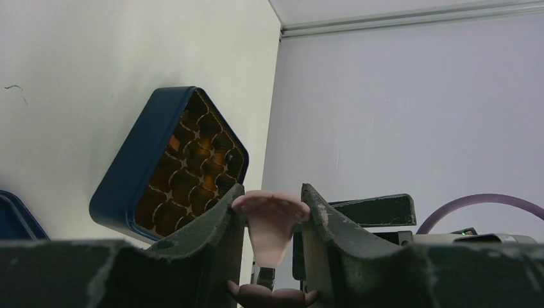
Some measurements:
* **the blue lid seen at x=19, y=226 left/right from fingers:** Left: 8.1 in.
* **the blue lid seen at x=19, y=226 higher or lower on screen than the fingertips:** Lower.
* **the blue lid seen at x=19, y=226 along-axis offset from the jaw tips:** 0.7 in.
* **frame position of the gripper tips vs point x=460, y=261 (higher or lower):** Higher.
